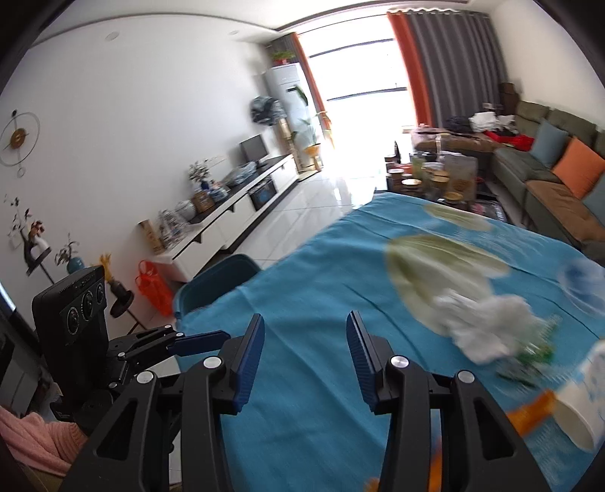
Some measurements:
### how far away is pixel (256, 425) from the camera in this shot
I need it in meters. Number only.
0.17

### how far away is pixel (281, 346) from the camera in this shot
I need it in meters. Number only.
0.23

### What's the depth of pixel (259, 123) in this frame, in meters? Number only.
2.67

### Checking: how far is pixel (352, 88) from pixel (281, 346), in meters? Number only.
4.19

